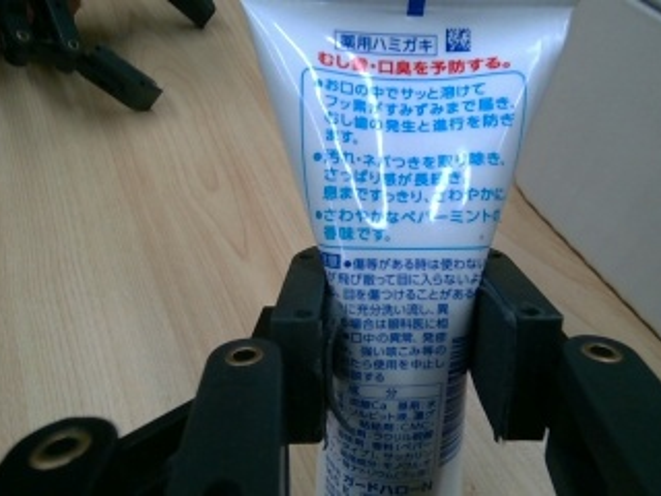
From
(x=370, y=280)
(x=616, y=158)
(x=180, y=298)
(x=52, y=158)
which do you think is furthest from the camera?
(x=52, y=158)

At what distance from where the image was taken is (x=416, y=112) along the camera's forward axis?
0.240 feet

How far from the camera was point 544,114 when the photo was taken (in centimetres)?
19.4

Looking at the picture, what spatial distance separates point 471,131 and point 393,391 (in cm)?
5.0

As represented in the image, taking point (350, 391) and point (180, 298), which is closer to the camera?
point (350, 391)

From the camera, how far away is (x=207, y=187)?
0.250 metres

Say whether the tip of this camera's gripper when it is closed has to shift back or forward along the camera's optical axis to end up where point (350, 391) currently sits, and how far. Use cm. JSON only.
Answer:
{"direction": "back", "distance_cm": 2.2}

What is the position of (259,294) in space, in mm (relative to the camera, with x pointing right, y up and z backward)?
(-33, -22, -211)

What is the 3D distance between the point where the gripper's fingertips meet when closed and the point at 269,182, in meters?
0.154

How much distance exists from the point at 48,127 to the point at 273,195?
0.504 feet

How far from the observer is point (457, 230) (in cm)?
7.7

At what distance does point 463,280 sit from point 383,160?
1.03 inches

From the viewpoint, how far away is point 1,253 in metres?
0.231

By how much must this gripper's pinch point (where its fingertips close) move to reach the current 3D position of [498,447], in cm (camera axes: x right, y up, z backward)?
(4.8, -6.8, -5.5)

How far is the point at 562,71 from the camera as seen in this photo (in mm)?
175

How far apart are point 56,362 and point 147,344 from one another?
0.124 ft

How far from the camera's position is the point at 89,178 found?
10.16 inches

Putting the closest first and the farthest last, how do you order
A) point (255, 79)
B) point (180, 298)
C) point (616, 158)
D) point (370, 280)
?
point (370, 280) → point (616, 158) → point (180, 298) → point (255, 79)

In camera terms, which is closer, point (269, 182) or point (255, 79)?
point (269, 182)

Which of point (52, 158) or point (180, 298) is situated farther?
point (52, 158)

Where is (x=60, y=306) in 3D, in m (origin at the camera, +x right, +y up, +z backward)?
(-0.123, -0.027, -0.213)

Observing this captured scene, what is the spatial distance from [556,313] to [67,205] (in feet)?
0.825

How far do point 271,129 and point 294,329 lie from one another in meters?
0.222

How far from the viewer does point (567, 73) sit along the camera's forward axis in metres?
0.173

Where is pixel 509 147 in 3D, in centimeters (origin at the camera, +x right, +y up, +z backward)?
(3.0, 1.7, -7.4)

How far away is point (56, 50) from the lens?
0.248 meters

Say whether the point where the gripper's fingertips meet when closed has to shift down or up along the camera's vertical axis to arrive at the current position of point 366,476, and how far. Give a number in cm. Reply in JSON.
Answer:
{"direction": "down", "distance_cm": 4.0}
